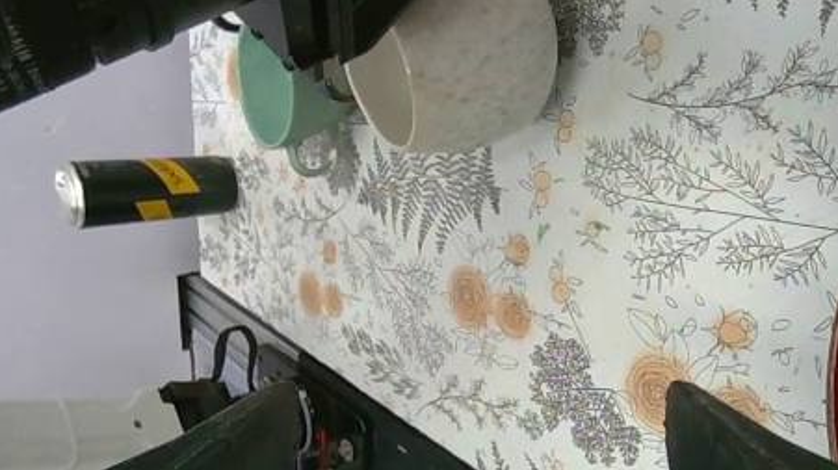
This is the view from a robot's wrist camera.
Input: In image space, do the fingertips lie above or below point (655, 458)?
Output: above
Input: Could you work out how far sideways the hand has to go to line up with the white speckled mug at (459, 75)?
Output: 0.5 inches to the left
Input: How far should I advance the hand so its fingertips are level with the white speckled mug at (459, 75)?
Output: 7.7 inches
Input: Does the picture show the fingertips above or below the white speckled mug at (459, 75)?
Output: below
